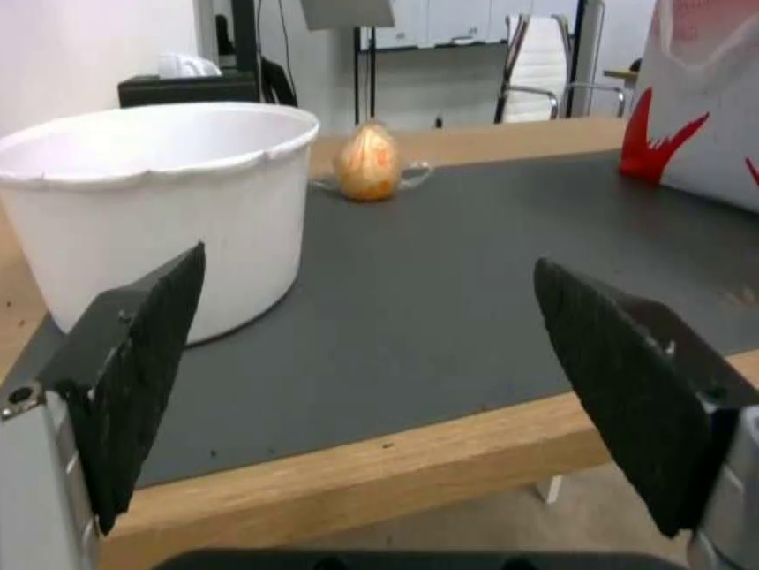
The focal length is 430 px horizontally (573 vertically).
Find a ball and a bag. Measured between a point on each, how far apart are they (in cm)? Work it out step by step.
Ball: at (368, 163), depth ≈ 47.8 cm
Bag: at (698, 83), depth ≈ 43.4 cm
Difference across the image ≈ 34.0 cm
Depth difference = 47.8 − 43.4 = 4.4 cm
Straight-line distance = √(difference across the image² + depth difference²) = √(34.0² + 4.4²) = 34.3 cm
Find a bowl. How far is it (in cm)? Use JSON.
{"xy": [151, 191], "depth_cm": 22.3}
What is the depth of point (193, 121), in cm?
41.4
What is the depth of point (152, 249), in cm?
23.7
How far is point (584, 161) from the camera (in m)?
0.622
